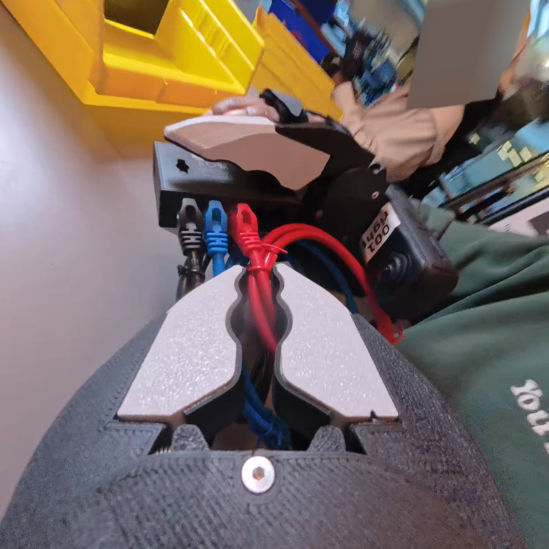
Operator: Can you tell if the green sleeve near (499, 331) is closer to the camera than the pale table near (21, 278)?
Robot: No.
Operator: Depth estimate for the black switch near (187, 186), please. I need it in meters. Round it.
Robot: 0.14m.
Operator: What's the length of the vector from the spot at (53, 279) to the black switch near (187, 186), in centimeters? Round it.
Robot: 10cm.
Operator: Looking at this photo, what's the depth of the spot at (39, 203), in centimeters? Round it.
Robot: 17cm.
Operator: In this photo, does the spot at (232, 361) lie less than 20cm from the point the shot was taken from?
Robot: Yes.
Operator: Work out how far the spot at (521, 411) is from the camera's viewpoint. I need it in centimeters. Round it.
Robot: 22cm.
